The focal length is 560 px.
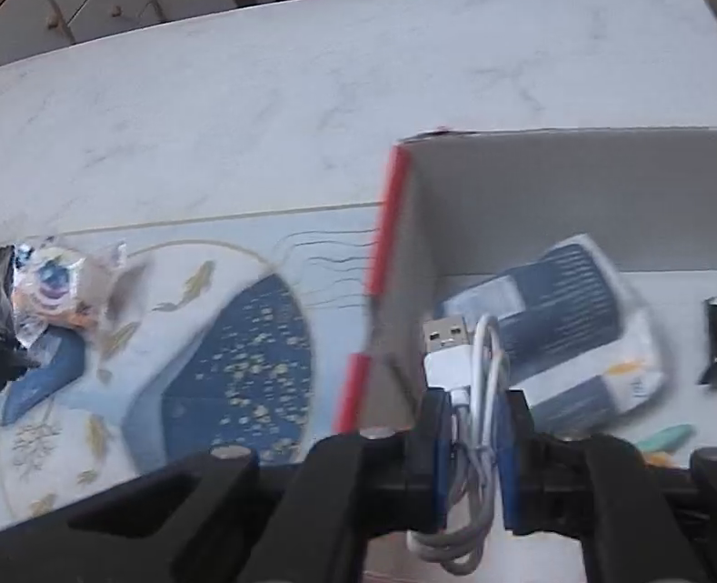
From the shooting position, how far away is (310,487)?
8.4 cm

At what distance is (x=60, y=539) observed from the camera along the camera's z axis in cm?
6.7

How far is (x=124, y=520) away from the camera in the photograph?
81mm

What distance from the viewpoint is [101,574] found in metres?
0.061

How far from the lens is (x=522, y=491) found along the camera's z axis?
0.299 feet

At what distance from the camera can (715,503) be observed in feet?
0.230

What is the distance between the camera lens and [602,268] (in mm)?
266

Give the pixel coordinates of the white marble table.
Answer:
[310, 89]

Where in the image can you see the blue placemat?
(228, 380)

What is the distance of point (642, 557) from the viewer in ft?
0.196

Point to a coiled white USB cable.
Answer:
[469,389]

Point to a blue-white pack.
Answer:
[564, 316]
